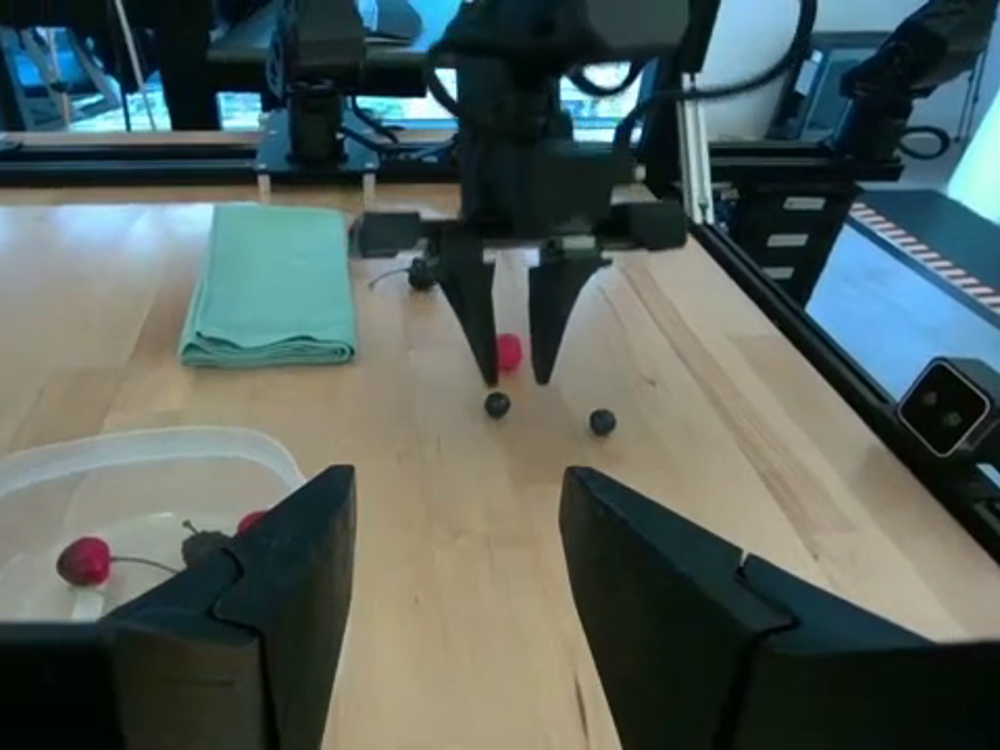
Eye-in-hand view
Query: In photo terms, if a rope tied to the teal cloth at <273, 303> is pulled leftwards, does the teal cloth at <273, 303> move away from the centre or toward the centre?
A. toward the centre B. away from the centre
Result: B.
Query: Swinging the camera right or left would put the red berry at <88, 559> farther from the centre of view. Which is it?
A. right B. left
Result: A.
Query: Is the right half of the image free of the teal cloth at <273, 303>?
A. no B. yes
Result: B.
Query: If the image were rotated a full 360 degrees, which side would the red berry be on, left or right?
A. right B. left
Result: B.
